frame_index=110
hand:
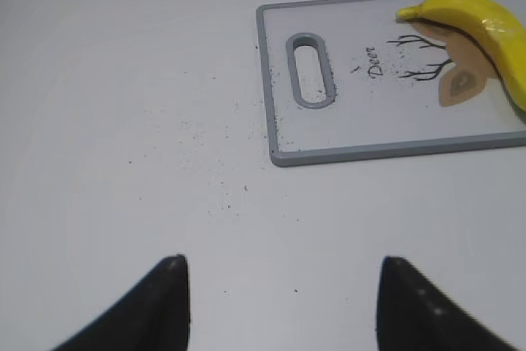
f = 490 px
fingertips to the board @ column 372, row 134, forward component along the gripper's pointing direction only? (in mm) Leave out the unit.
309
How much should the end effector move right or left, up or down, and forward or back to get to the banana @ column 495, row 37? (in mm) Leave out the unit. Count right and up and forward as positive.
(199, 22, 366)
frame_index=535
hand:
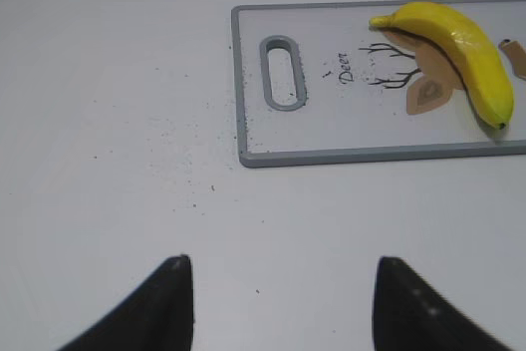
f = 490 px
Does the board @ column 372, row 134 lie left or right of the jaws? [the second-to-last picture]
right
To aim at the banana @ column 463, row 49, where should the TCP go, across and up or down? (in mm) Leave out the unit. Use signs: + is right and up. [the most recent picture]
(173, 11)
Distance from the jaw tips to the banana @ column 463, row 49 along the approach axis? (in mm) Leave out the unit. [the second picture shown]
372
